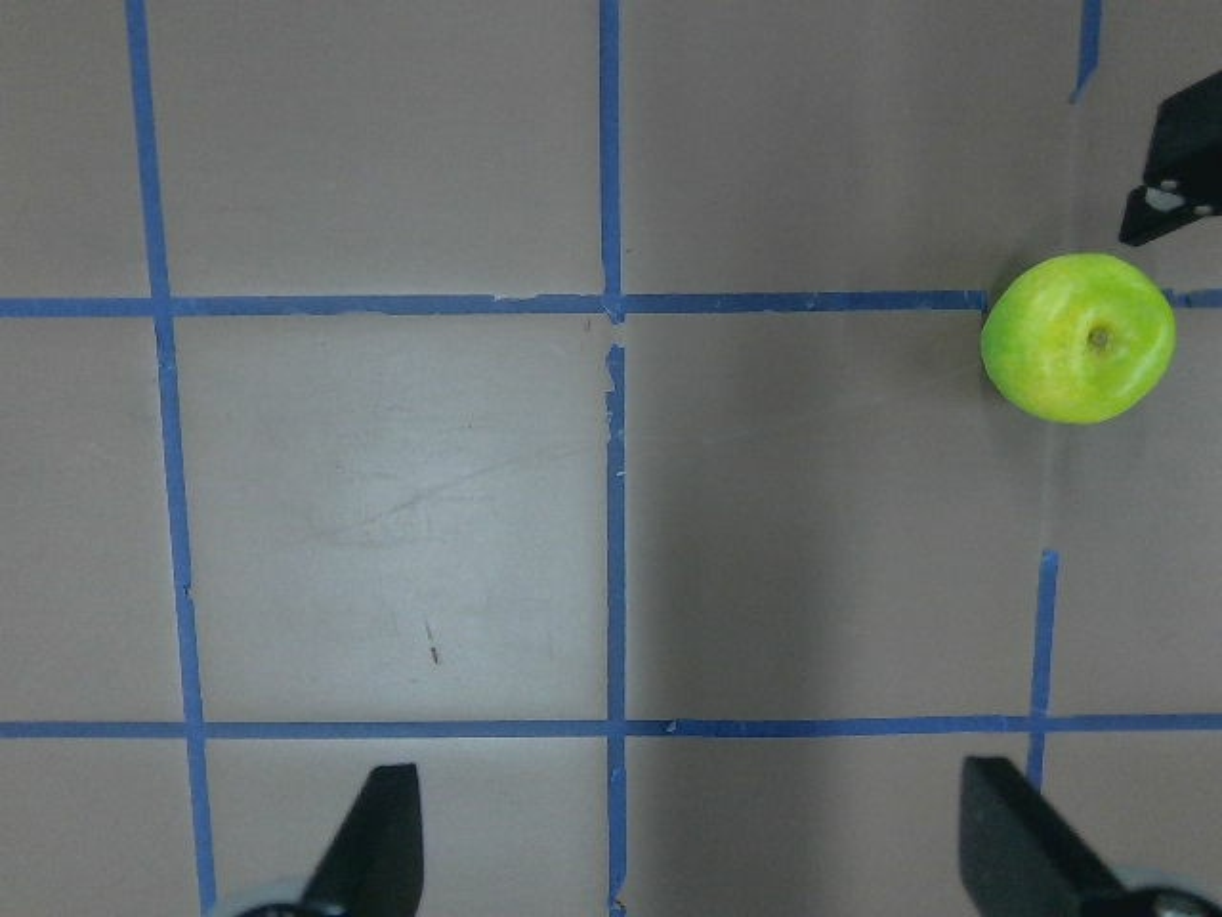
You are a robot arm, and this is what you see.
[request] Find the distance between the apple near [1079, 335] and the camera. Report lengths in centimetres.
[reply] 40.2 cm
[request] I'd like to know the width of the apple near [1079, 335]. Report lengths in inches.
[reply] 3.0 in
